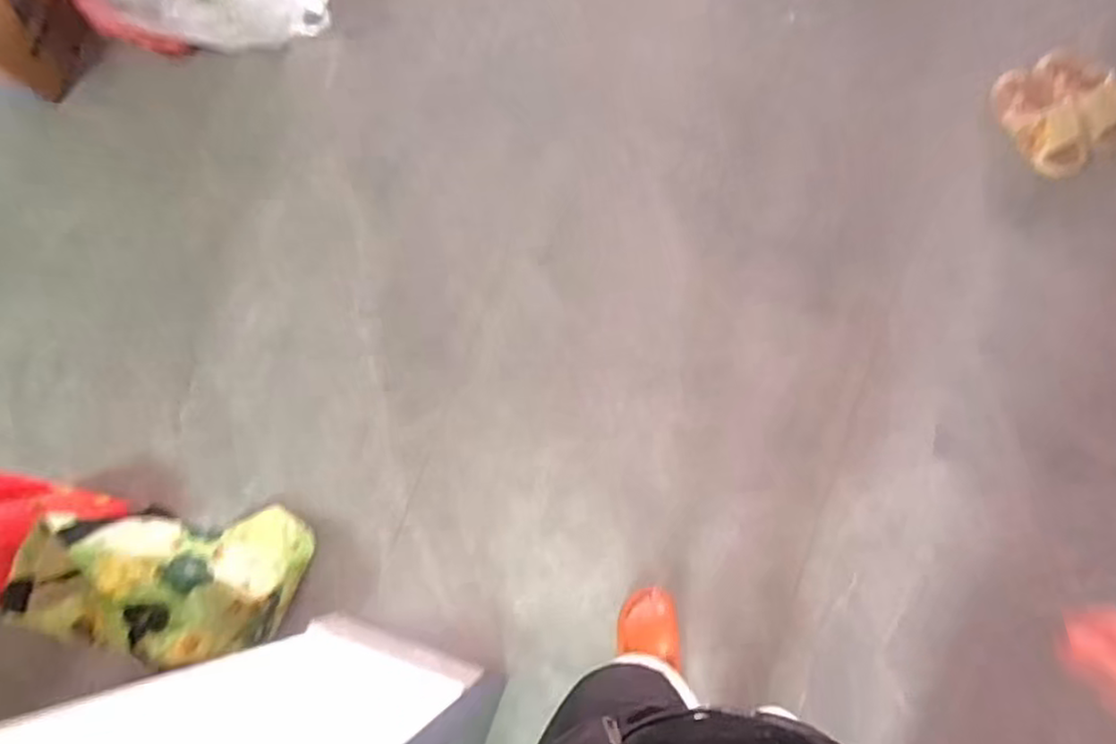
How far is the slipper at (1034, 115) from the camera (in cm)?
127.4
